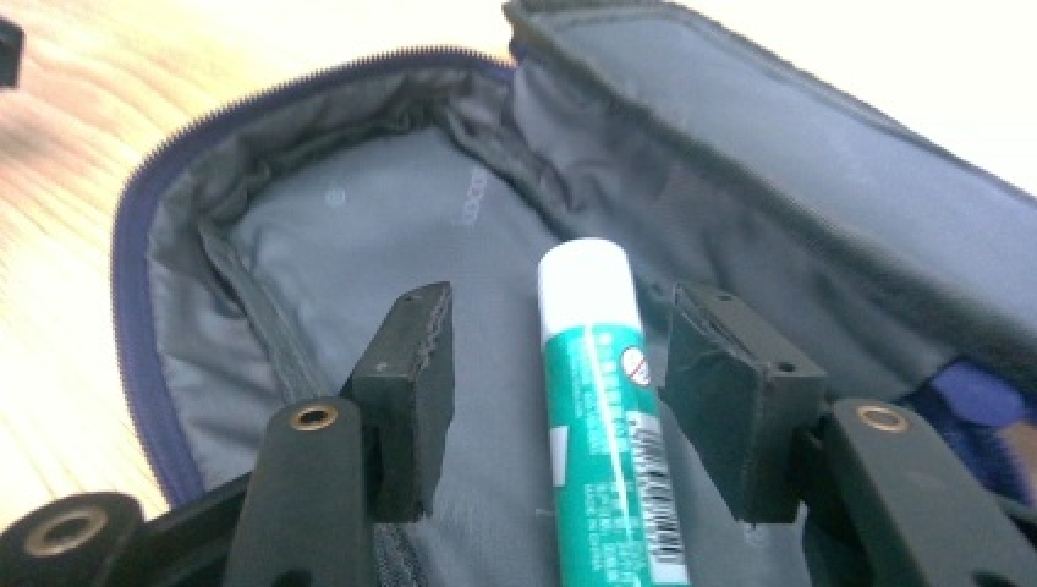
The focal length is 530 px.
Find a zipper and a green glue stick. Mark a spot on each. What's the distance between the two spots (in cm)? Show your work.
Zipper: at (150, 402), depth ≈ 11.3 cm
Green glue stick: at (619, 544), depth ≈ 10.0 cm
Offset across the image ≈ 10.1 cm
Depth offset = 11.3 − 10.0 = 1.3 cm
Distance = √(offset across the image² + depth offset²) = √(10.1² + 1.3²) = 10.2 cm
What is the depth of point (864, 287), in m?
0.118
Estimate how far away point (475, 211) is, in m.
0.178
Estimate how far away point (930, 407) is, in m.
0.109
